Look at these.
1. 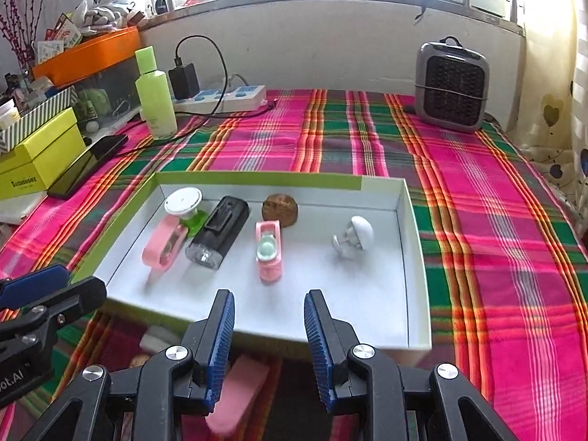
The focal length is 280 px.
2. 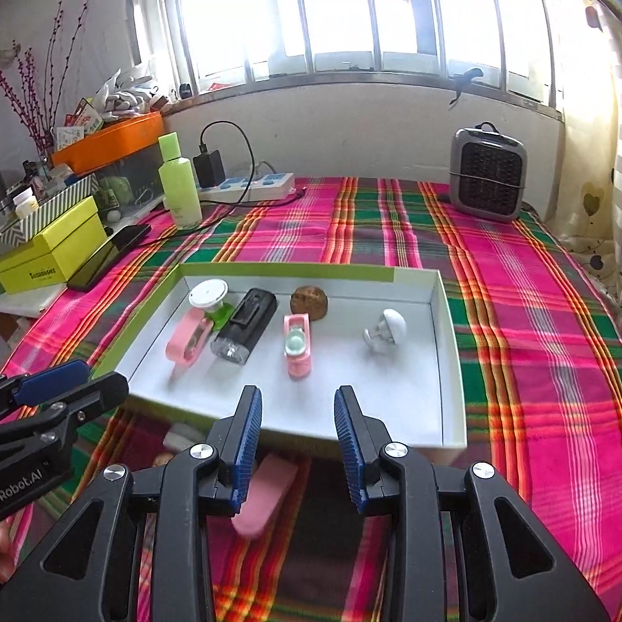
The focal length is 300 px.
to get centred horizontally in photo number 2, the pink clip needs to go right.
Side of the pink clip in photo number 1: left.
